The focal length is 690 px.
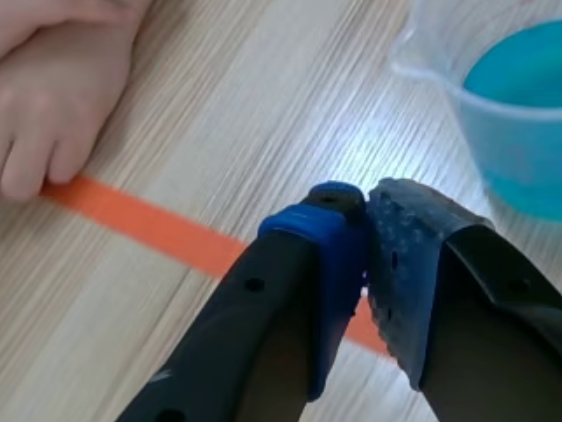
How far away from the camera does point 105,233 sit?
0.348 metres

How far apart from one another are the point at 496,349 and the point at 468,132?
0.167 metres

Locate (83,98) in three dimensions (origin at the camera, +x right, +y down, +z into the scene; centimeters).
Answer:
(-10.3, -5.9, 36.2)

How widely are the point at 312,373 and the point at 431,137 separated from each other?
215 mm

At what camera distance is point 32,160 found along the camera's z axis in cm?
35.4

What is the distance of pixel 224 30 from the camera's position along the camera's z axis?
38.9 centimetres

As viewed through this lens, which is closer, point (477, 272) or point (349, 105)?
point (477, 272)

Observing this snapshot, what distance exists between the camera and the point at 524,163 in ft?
0.726

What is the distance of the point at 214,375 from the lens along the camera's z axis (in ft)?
0.230

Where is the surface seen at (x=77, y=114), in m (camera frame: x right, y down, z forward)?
(-0.105, -0.050, 0.360)

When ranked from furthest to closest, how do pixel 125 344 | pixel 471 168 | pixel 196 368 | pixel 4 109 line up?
pixel 4 109 > pixel 125 344 > pixel 471 168 > pixel 196 368

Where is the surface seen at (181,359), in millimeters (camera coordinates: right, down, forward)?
(-10, 15, 73)

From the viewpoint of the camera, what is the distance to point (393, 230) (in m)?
0.099

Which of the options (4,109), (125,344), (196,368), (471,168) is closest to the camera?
(196,368)

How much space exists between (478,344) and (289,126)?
0.868 ft

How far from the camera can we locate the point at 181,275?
31.8 cm

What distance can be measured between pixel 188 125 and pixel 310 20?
87 millimetres

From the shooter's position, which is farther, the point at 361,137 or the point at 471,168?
the point at 361,137

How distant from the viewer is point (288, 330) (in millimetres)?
84

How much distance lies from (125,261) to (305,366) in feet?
0.815

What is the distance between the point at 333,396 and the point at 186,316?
0.257 ft

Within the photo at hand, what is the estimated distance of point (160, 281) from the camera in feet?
1.052

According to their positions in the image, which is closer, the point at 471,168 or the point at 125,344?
the point at 471,168
